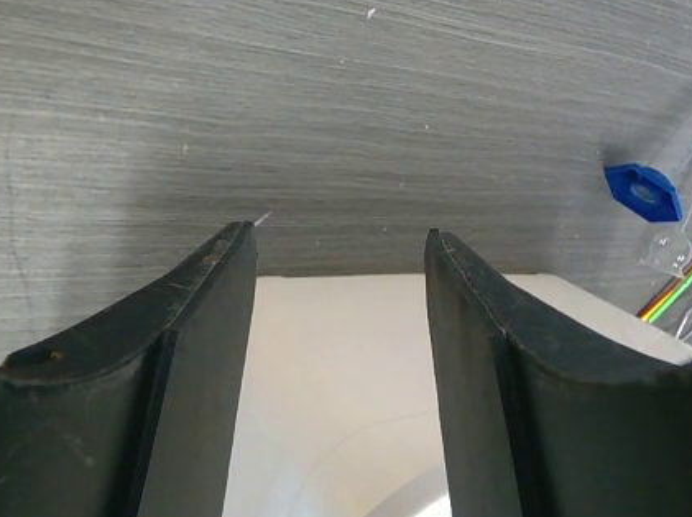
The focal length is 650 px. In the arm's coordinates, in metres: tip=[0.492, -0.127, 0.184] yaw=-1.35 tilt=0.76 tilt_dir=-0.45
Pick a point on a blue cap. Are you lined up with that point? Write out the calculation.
Blue cap: at (643, 187)
Spot straight below the gripper: (152, 101)
Offset right in the picture ≈ 0.318 m
Offset up in the picture ≈ -0.087 m
Picture right, in the arm's axes = (cos(yaw), sin(yaw)) = (cos(-1.35), sin(-1.35)) = (0.219, -0.976)
Picture up, in the arm's axes = (-sin(yaw), cos(yaw)) = (0.976, 0.219)
Move = offset right × picture right + offset up × picture up = 0.318 × (0.219, -0.976) + (-0.087) × (0.976, 0.219) = (-0.015, -0.329) m
Goal = tip + move = (0.492, -0.127) + (-0.015, -0.329) = (0.477, -0.456) m
Distance to move = √((-0.015)² + (-0.329)²) = 0.329 m
Lined up (within 0.02 m)? 0.329 ≥ 0.02, so no
